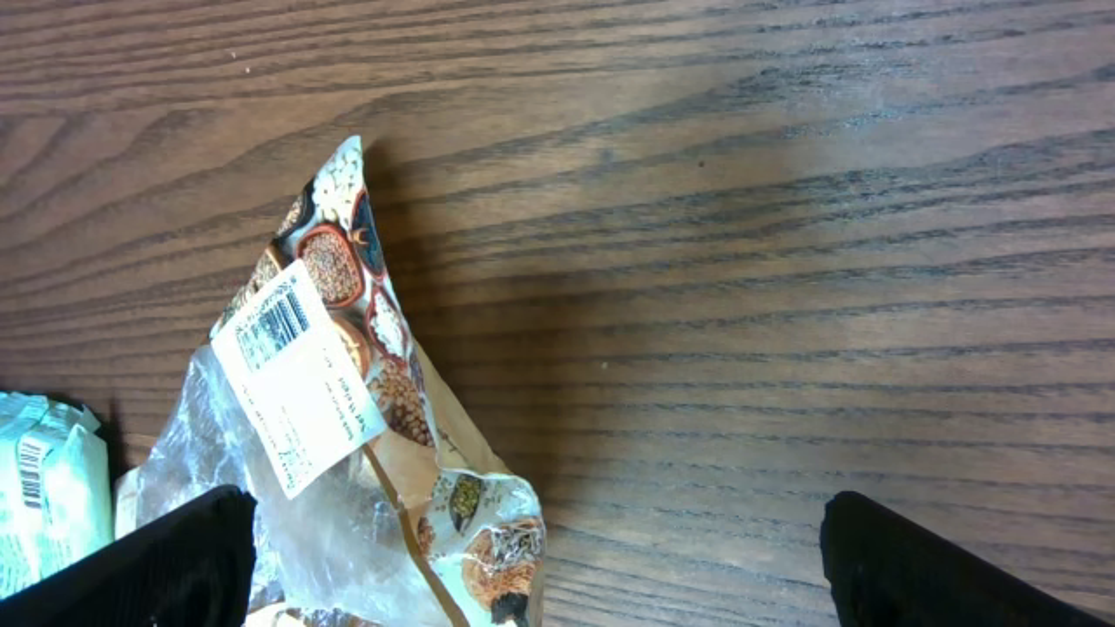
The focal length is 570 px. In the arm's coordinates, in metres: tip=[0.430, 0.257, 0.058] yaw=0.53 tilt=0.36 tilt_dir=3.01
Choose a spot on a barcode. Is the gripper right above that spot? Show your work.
Barcode: at (281, 323)
Going straight down, the gripper lands at: (619, 392)
Gap right in the picture ≈ -0.079 m
Gap up in the picture ≈ 0.021 m
Picture right, in the arm's axes = (cos(yaw), sin(yaw)) = (cos(0.53), sin(0.53)) = (0.863, 0.506)
Picture up, in the arm's axes = (-sin(yaw), cos(yaw)) = (-0.506, 0.863)
Move = gap right × picture right + gap up × picture up = -0.079 × (0.863, 0.506) + 0.021 × (-0.506, 0.863) = (-0.079, -0.022) m
Goal = tip + move = (0.430, 0.257) + (-0.079, -0.022) = (0.351, 0.235) m
Distance to move = √((-0.079)² + (-0.022)²) = 0.082 m
Lined up (within 0.02 m)? 0.082 ≥ 0.02, so no
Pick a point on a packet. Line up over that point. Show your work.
Packet: at (319, 418)
Going straight down, the gripper lands at: (619, 392)
Gap right in the picture ≈ -0.065 m
Gap up in the picture ≈ 0.000 m
Picture right, in the arm's axes = (cos(yaw), sin(yaw)) = (cos(0.53), sin(0.53)) = (0.863, 0.506)
Picture up, in the arm's axes = (-sin(yaw), cos(yaw)) = (-0.506, 0.863)
Move = gap right × picture right + gap up × picture up = -0.065 × (0.863, 0.506) + 0.000 × (-0.506, 0.863) = (-0.056, -0.033) m
Goal = tip + move = (0.430, 0.257) + (-0.056, -0.033) = (0.374, 0.224) m
Distance to move = √((-0.056)² + (-0.033)²) = 0.065 m
Lined up already (within 0.02 m)? 0.065 ≥ 0.02, so no
